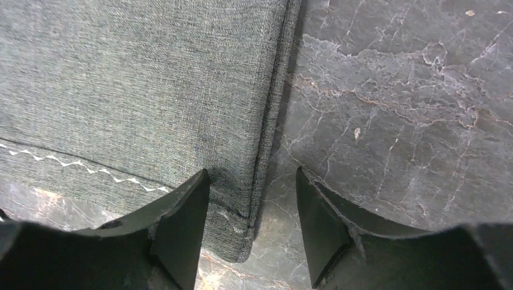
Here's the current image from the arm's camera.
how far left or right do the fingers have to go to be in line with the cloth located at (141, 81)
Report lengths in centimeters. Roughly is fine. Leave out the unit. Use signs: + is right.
-7
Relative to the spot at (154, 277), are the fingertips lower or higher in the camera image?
higher
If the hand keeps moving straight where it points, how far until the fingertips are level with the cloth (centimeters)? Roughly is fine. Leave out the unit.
5
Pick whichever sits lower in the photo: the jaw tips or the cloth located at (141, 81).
the jaw tips
